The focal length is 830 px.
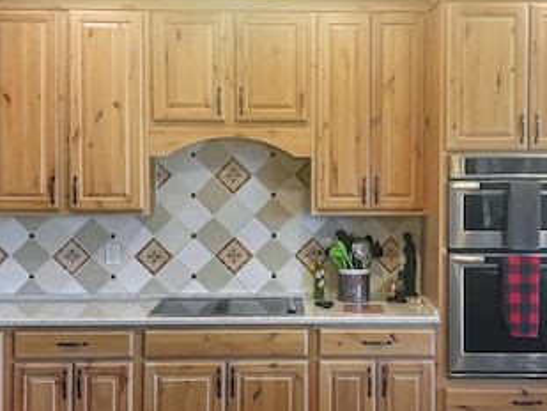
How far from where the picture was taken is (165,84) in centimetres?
414

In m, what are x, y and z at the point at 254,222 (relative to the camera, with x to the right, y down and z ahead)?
(-0.10, 0.09, 4.45)

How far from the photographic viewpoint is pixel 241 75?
414cm

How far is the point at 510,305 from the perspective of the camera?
3749 mm

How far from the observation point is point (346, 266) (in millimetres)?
4313

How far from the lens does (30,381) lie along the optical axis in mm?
3841

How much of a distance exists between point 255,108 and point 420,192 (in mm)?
912

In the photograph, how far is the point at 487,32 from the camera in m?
3.89

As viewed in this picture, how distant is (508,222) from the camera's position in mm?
3782

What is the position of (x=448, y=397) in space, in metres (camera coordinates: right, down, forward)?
(0.82, 0.90, 3.81)

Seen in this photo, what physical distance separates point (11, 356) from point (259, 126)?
159 centimetres

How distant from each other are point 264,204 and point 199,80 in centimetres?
75

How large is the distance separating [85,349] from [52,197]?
2.58 feet

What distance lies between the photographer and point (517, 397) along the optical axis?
3798mm

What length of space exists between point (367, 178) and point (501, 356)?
1076 mm

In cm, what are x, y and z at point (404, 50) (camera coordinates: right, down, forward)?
(65, -76, 414)

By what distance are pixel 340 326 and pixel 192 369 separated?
2.35 ft

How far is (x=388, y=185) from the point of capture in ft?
13.5
